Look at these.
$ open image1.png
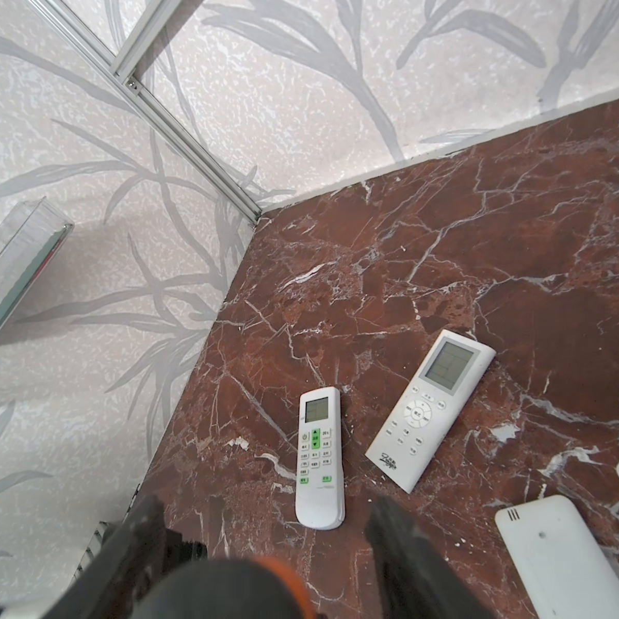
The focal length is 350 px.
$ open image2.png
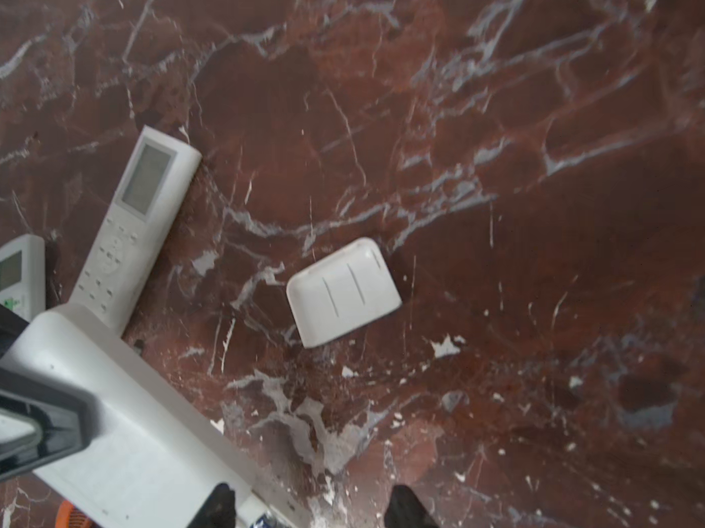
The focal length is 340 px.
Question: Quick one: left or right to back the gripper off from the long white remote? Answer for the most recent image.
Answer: right

